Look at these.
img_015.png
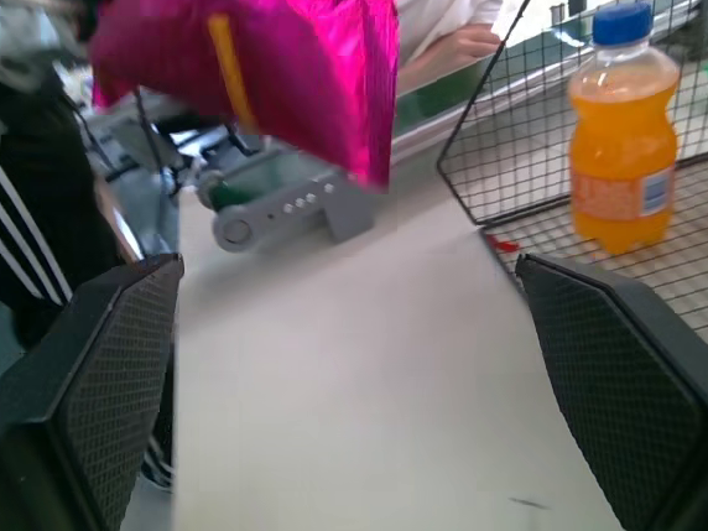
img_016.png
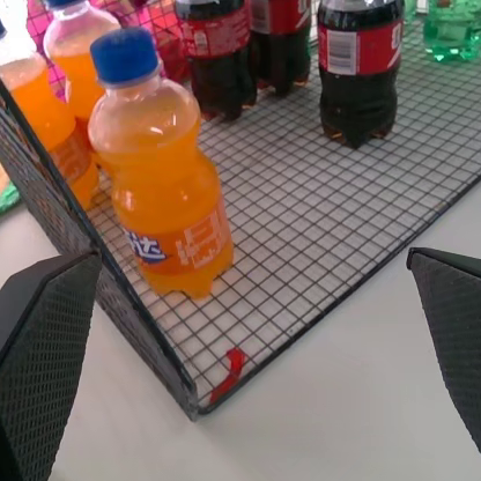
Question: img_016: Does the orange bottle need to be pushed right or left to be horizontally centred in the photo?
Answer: Right

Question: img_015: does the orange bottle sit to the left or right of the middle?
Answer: Right

